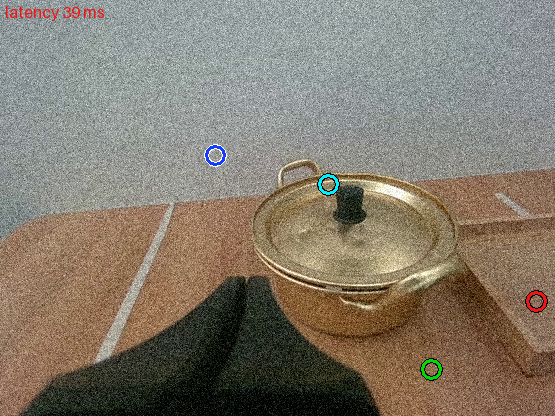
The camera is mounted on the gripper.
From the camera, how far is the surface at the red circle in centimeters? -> About 27.7 centimeters
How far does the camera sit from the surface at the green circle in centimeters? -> About 24.1 centimeters
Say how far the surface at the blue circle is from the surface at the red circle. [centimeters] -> About 38.8 centimeters
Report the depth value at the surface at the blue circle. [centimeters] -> About 46.7 centimeters
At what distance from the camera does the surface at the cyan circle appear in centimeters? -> About 35.2 centimeters
